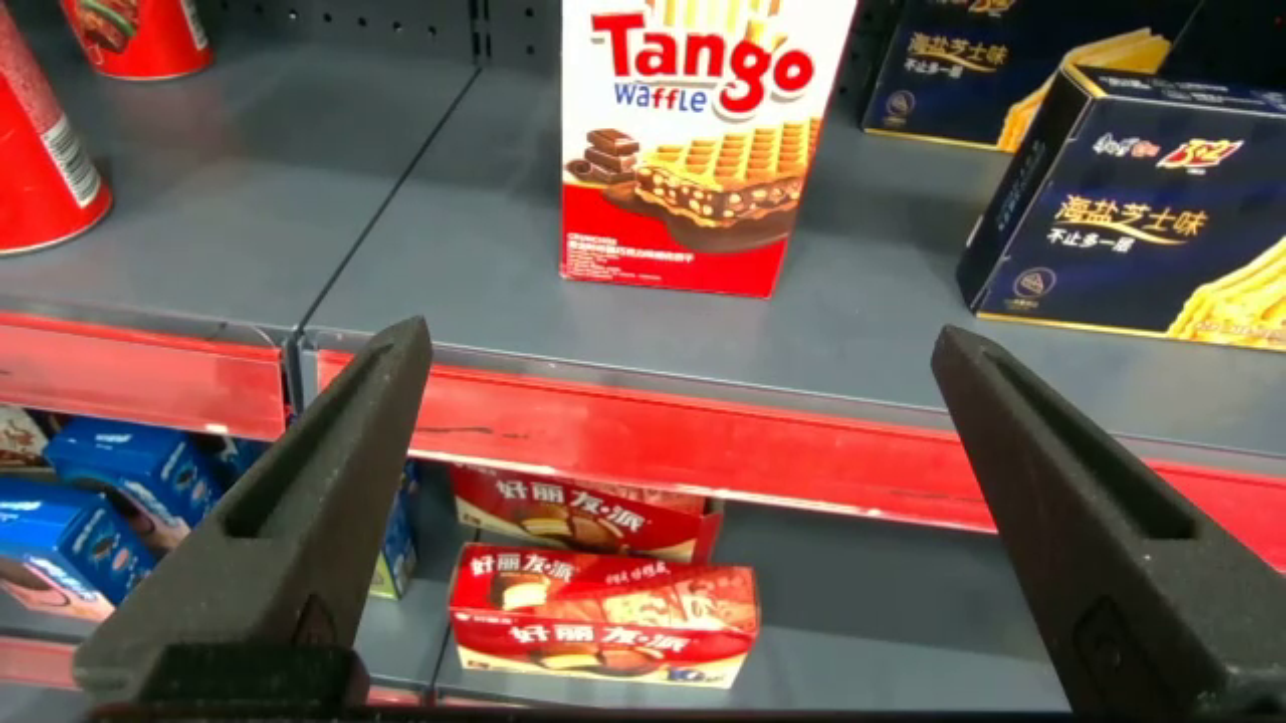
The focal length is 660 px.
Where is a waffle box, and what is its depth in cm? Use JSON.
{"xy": [692, 139], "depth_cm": 24.6}
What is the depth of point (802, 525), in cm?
66.4
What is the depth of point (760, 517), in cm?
66.7
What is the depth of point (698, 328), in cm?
28.0
